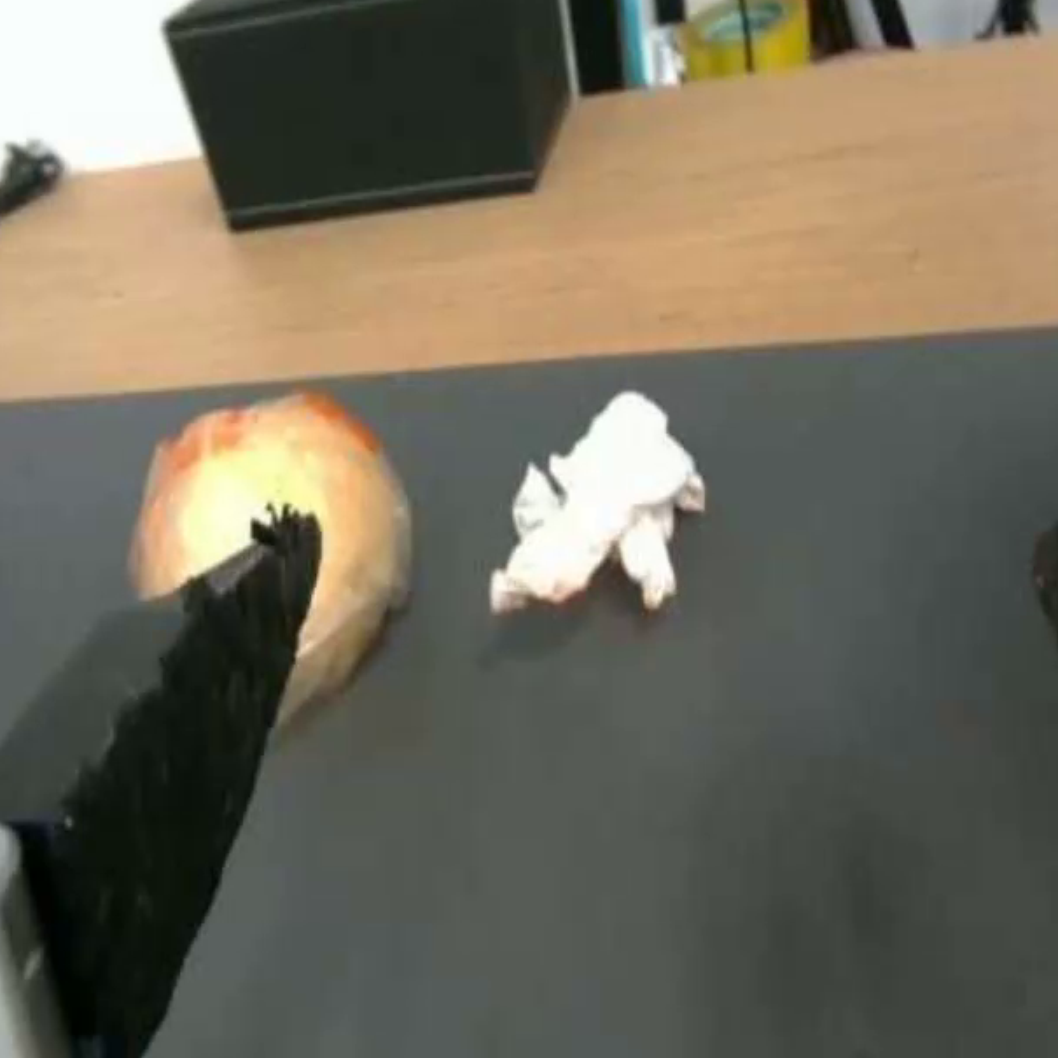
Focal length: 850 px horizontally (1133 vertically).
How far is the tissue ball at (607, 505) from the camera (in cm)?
25.3
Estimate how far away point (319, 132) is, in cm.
48.5
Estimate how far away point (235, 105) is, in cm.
48.4
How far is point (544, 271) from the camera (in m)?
0.42
